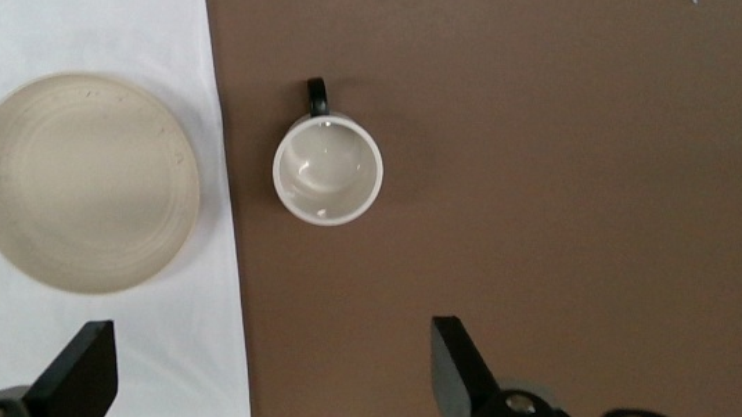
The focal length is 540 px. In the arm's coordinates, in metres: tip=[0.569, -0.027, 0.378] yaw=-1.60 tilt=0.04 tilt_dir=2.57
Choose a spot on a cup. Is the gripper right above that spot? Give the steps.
Cup: at (328, 161)
Spot straight below the gripper: (302, 135)
Offset right in the image ≈ 0.026 m
Offset up in the image ≈ -0.027 m
Image right, in the arm's axes = (cos(yaw), sin(yaw)) = (cos(-1.60), sin(-1.60)) = (-0.029, -1.000)
Image up, in the arm's axes = (-sin(yaw), cos(yaw)) = (1.000, -0.029)
Move = offset right × image right + offset up × image up = 0.026 × (-0.029, -1.000) + (-0.027) × (1.000, -0.029) = (-0.028, -0.025) m
New position = tip + move = (0.569, -0.027) + (-0.028, -0.025) = (0.541, -0.052) m
Distance to move = √((-0.028)² + (-0.025)²) = 0.038 m
Lined up (within 0.02 m)? 0.038 ≥ 0.02, so no
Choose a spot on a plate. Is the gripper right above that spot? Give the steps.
Plate: at (86, 171)
Spot straight below the gripper: (302, 135)
Offset right in the image ≈ -0.222 m
Offset up in the image ≈ -0.034 m
Image right, in the arm's axes = (cos(yaw), sin(yaw)) = (cos(-1.60), sin(-1.60)) = (-0.029, -1.000)
Image up, in the arm's axes = (-sin(yaw), cos(yaw)) = (1.000, -0.029)
Move = offset right × image right + offset up × image up = -0.222 × (-0.029, -1.000) + (-0.034) × (1.000, -0.029) = (-0.028, 0.223) m
New position = tip + move = (0.569, -0.027) + (-0.028, 0.223) = (0.541, 0.196) m
Distance to move = √((-0.028)² + 0.223²) = 0.225 m
Lined up (within 0.02 m)? 0.225 ≥ 0.02, so no
